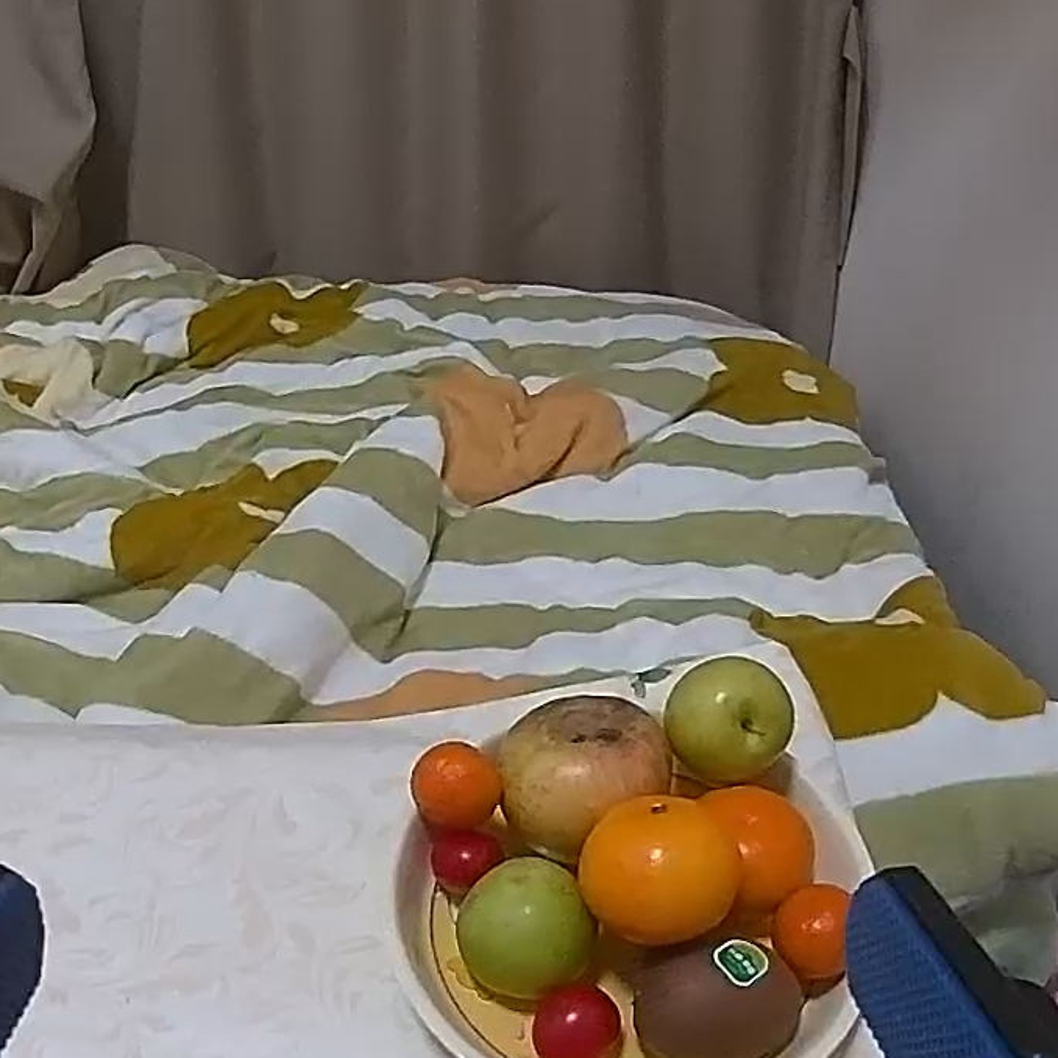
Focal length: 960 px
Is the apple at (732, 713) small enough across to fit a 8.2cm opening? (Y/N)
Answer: Y.
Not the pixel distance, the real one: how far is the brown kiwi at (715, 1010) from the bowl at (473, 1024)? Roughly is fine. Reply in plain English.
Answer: The distance is about 9cm.
